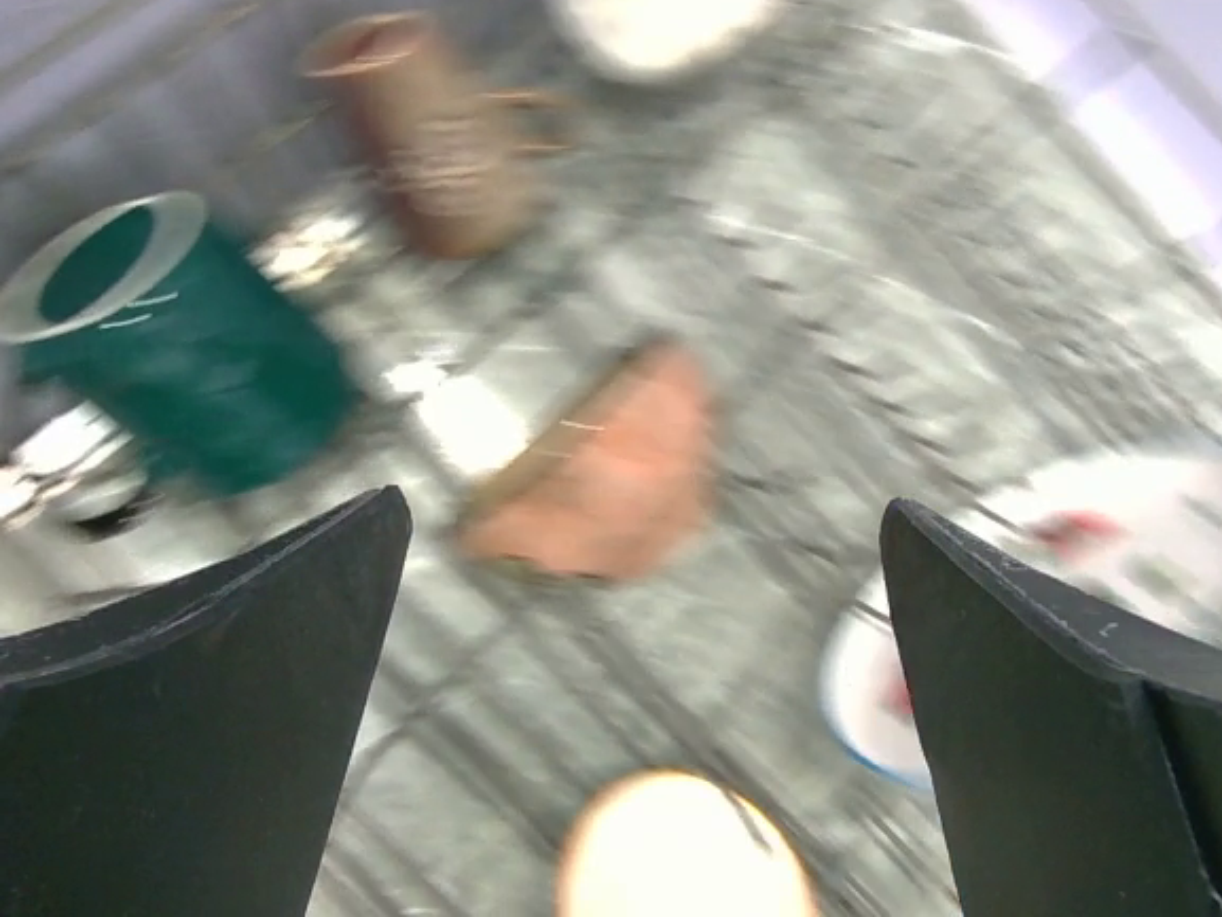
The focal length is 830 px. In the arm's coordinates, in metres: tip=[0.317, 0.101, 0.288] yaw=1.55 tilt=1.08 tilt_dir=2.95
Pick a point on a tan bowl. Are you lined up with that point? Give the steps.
Tan bowl: pixel (604, 494)
Spot straight below the gripper: (527, 535)
Error right in the image ≈ 0.027 m
Error up in the image ≈ 0.015 m
Image right, in the arm's axes = (cos(yaw), sin(yaw)) = (cos(1.55), sin(1.55)) = (0.021, 1.000)
Image up, in the arm's axes = (-sin(yaw), cos(yaw)) = (-1.000, 0.021)
Move = error right · image right + error up · image up = 0.027 · (0.021, 1.000) + 0.015 · (-1.000, 0.021) = (-0.014, 0.027) m
Target = tip + move = (0.317, 0.101) + (-0.014, 0.027) = (0.303, 0.128) m
Distance to move = √((-0.014)² + 0.027²) = 0.030 m
Lined up (within 0.02 m)? 0.030 ≥ 0.02, so no
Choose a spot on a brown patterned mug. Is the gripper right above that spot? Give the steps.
Brown patterned mug: pixel (439, 138)
Spot straight below the gripper: (527, 535)
Error right in the image ≈ -0.040 m
Error up in the image ≈ 0.162 m
Image right, in the arm's axes = (cos(yaw), sin(yaw)) = (cos(1.55), sin(1.55)) = (0.021, 1.000)
Image up, in the arm's axes = (-sin(yaw), cos(yaw)) = (-1.000, 0.021)
Move = error right · image right + error up · image up = -0.040 · (0.021, 1.000) + 0.162 · (-1.000, 0.021) = (-0.163, -0.037) m
Target = tip + move = (0.317, 0.101) + (-0.163, -0.037) = (0.154, 0.064) m
Distance to move = √((-0.163)² + (-0.037)²) = 0.167 m
Lined up (within 0.02 m)? 0.167 ≥ 0.02, so no
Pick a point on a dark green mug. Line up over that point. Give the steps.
Dark green mug: pixel (142, 308)
Spot straight below the gripper: (527, 535)
Error right in the image ≈ -0.132 m
Error up in the image ≈ 0.071 m
Image right, in the arm's axes = (cos(yaw), sin(yaw)) = (cos(1.55), sin(1.55)) = (0.021, 1.000)
Image up, in the arm's axes = (-sin(yaw), cos(yaw)) = (-1.000, 0.021)
Move = error right · image right + error up · image up = -0.132 · (0.021, 1.000) + 0.071 · (-1.000, 0.021) = (-0.074, -0.131) m
Target = tip + move = (0.317, 0.101) + (-0.074, -0.131) = (0.243, -0.030) m
Distance to move = √((-0.074)² + (-0.131)²) = 0.150 m
Already lined up (within 0.02 m)? 0.150 ≥ 0.02, so no
